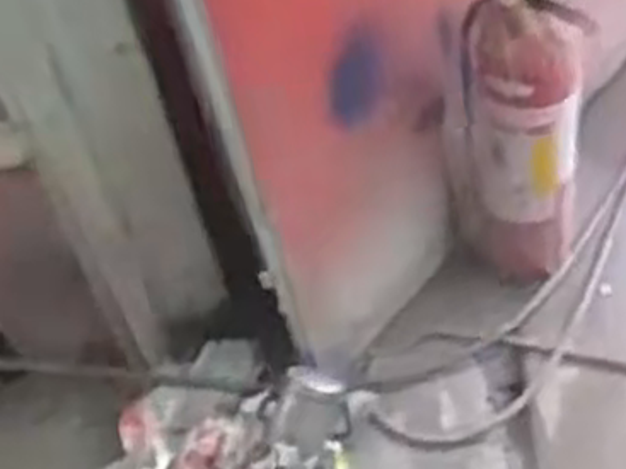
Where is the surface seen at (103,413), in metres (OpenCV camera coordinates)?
(-0.254, 0.223, 1.624)

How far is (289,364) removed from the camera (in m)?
1.638

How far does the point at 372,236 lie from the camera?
5.136 feet

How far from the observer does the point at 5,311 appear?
62.99 inches

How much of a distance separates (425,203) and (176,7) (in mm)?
421

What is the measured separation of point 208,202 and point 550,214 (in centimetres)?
45.5

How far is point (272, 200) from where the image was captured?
1498 millimetres

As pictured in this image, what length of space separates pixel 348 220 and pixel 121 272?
268 mm

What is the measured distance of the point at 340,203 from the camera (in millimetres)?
1529

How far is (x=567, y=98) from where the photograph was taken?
1.435 metres

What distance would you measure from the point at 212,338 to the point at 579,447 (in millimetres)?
478

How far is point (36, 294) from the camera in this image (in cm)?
159.8

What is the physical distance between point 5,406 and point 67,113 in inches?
16.43

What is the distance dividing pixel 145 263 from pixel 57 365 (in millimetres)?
186

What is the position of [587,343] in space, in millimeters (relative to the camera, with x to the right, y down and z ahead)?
(361, 144, 1625)

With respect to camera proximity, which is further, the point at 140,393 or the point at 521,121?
the point at 140,393

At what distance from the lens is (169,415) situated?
5.198 ft

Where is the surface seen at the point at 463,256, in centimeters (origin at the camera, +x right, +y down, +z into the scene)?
(19.7, 2.9, 164.0)

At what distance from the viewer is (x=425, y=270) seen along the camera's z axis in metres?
1.616
